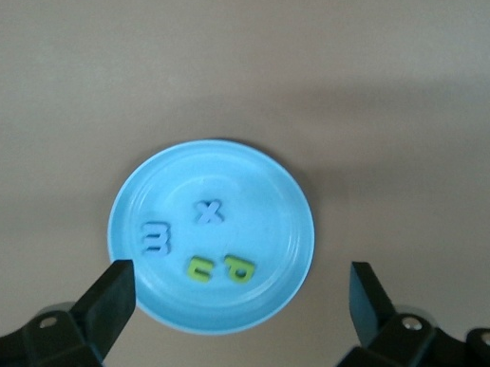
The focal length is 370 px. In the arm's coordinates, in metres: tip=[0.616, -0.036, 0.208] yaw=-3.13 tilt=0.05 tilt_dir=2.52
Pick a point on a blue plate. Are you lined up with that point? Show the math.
Blue plate: at (212, 220)
Where the gripper would land: (246, 181)
Offset right in the image ~ -0.035 m
Offset up in the image ~ -0.038 m
Image right, in the arm's axes = (cos(yaw), sin(yaw)) = (cos(-3.13), sin(-3.13)) = (-1.000, -0.012)
Image up, in the arm's axes = (-sin(yaw), cos(yaw)) = (0.012, -1.000)
Move = offset right * image right + offset up * image up = -0.035 * (-1.000, -0.012) + (-0.038) * (0.012, -1.000) = (0.035, 0.038) m
New position = tip + move = (0.616, -0.036) + (0.035, 0.038) = (0.651, 0.002) m
Distance to move = sqrt(0.035**2 + 0.038**2) = 0.052 m
Lined up (within 0.02 m)? 0.052 >= 0.02, so no
